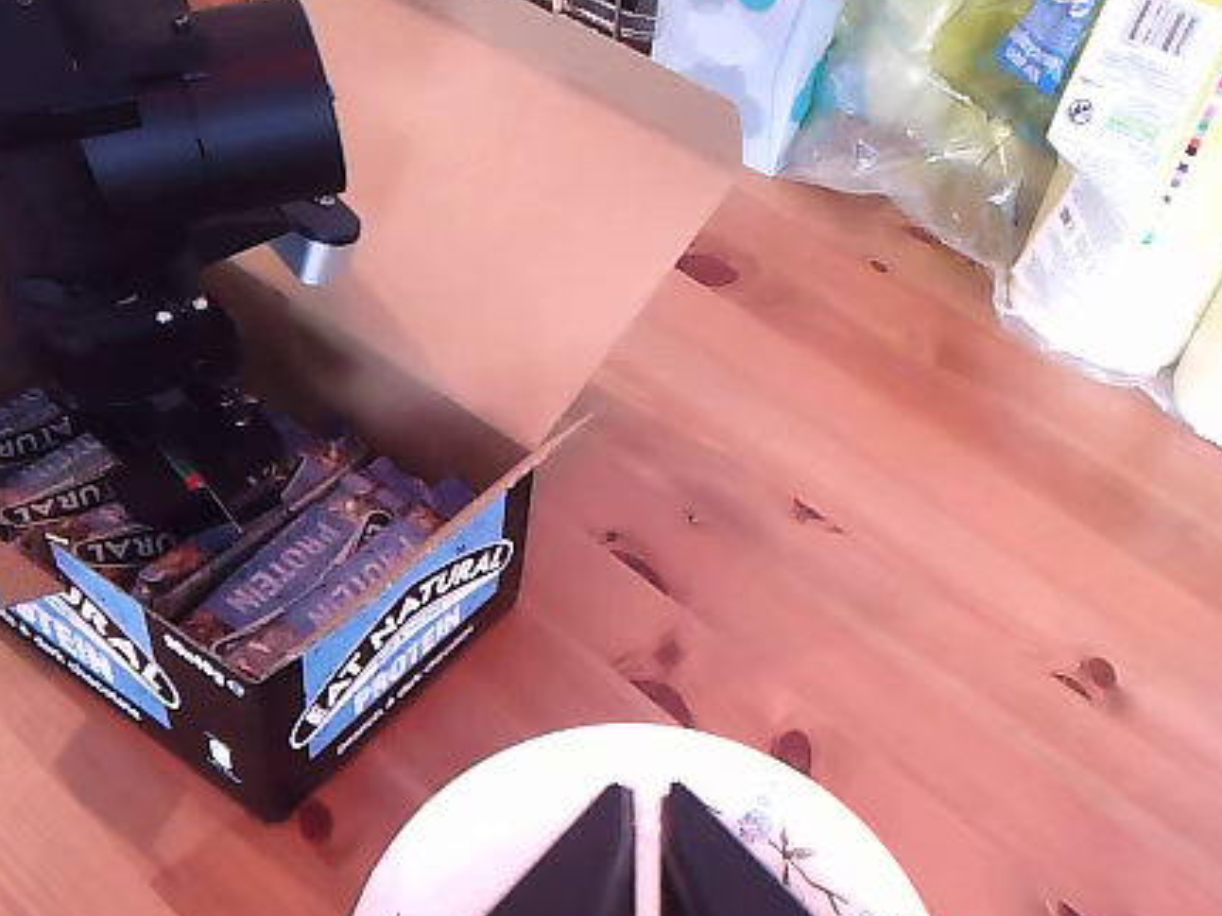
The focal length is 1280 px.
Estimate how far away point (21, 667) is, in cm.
49.2
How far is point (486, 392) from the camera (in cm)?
48.3
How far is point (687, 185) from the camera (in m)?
0.488
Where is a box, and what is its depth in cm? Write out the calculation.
Location: (741, 21)
Edges: (658, 29), (814, 81)
Size in the image = √((814 - 658)² + (81 - 29)²) = 164 px
True size ≈ 10.1 cm
Depth = focal length · true size / size in the image = 1280 · 10.1 / 164 = 78.8 cm
